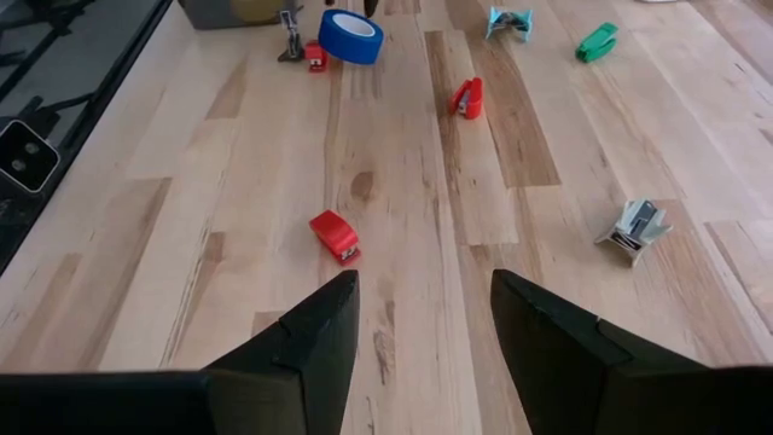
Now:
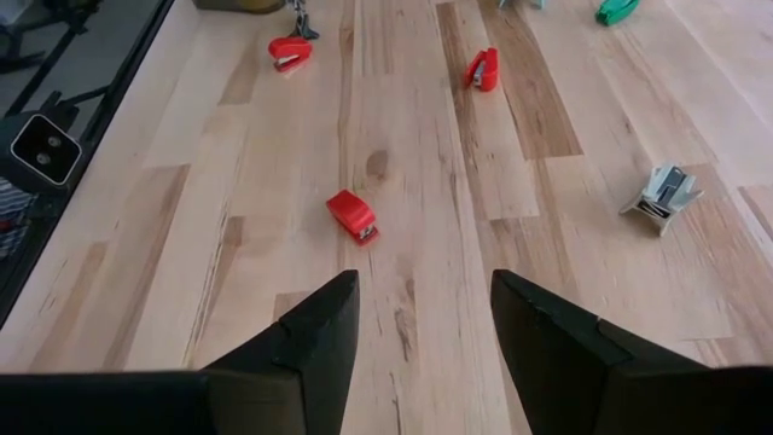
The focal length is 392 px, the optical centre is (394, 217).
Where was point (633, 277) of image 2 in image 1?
[606, 306]
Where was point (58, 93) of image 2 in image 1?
[39, 99]
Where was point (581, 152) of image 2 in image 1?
[559, 183]
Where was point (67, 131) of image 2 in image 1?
[45, 138]
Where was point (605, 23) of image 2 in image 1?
[584, 60]
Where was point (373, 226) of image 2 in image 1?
[356, 247]
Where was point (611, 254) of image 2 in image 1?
[586, 283]
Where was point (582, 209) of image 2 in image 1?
[559, 238]
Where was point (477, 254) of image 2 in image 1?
[457, 278]
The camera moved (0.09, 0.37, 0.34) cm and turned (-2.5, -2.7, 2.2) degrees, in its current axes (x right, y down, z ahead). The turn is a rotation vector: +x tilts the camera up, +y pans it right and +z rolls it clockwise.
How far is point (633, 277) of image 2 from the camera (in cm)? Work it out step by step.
In image 1: (606, 306)
Lens distortion: small
With the camera's turn undone = (606, 306) rotated by (2.5, 2.7, -2.2) degrees = (632, 282)
Parallax in y = 282 − 277 = 5 px, too small to triangulate
Depth by eye ≈ 23.3 cm
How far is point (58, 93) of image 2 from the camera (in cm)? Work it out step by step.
In image 1: (39, 99)
Lens distortion: small
With the camera's turn undone = (39, 99) rotated by (2.5, 2.7, -2.2) degrees = (63, 98)
Parallax in x = 63 − 58 = 5 px, too small to triangulate
Depth by eye ≈ 32.5 cm
